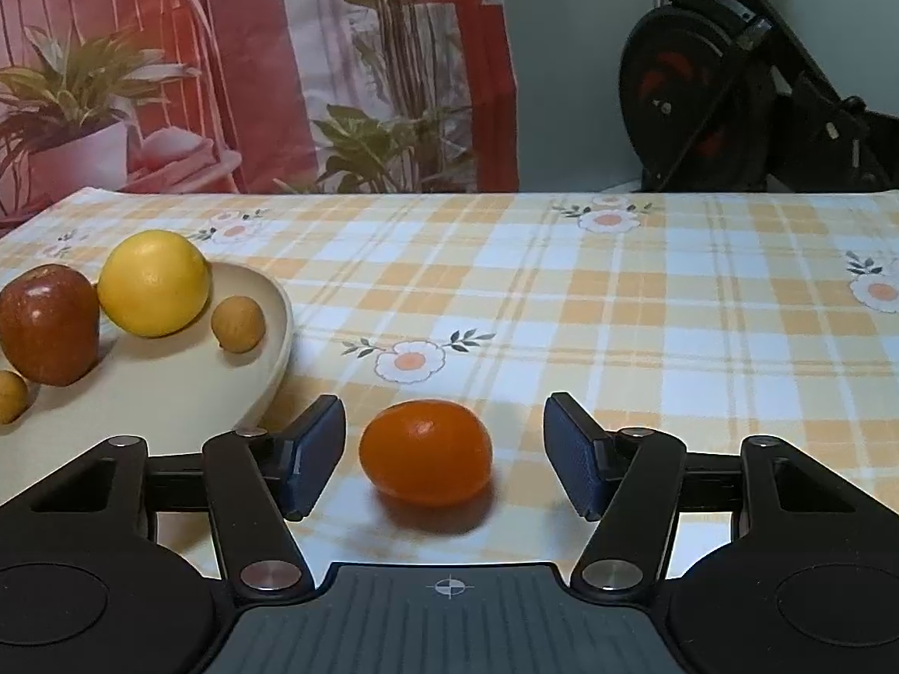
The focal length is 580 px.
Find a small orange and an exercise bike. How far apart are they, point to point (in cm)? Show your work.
Small orange: at (426, 451), depth ≈ 16.8 cm
Exercise bike: at (784, 51), depth ≈ 89.6 cm
Offset in the image plane ≈ 79.4 cm
Depth offset = 89.6 − 16.8 = 72.8 cm
Distance = √(offset in the image plane² + depth offset²) = √(79.4² + 72.8²) = 107.7 cm
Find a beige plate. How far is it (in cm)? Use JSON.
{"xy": [159, 410], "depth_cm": 23.4}
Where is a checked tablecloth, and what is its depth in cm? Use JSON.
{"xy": [702, 316], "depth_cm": 24.6}
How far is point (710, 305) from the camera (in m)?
0.253
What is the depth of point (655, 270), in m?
0.287
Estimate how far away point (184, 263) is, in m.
0.273
